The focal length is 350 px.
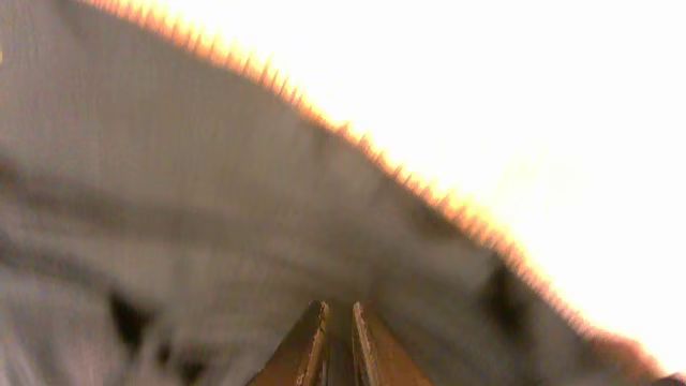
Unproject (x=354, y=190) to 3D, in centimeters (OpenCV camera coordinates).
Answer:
(0.6, -0.1, 15.7)

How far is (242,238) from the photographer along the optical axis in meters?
0.171

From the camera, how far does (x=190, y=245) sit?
176 millimetres

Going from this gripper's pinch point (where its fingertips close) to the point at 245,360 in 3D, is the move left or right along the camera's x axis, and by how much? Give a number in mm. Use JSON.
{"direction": "left", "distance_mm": 46}

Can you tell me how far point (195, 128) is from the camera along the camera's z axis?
0.565 feet

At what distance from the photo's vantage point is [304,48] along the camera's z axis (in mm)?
163

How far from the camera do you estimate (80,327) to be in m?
0.186

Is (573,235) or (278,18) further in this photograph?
(278,18)

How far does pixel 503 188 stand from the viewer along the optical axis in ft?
0.478

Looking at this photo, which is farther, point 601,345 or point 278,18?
point 278,18

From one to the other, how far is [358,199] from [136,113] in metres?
0.123

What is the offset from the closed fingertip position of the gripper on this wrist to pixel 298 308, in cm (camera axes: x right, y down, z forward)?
(-1.9, 2.0, 6.9)

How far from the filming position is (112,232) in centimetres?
18.3

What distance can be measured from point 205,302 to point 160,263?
3.2 cm

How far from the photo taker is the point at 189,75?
0.564 ft

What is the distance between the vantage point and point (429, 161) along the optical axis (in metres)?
0.152

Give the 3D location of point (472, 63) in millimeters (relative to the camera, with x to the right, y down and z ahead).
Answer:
(57, -55, 149)

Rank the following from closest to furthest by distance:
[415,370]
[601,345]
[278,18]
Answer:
[415,370]
[601,345]
[278,18]

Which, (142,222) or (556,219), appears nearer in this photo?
(556,219)

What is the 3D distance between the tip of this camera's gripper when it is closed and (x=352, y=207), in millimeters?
69

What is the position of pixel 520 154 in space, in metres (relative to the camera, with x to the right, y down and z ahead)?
(0.075, -0.015, 0.145)

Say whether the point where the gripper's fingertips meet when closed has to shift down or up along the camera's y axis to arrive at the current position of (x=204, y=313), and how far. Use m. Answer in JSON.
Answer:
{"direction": "down", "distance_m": 0.026}

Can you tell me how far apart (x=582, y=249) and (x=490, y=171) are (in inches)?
1.87

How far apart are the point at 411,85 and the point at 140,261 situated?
161 millimetres

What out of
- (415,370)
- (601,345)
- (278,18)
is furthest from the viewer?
(278,18)

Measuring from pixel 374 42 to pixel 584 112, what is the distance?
0.304 ft

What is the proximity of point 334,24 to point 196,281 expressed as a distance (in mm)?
142
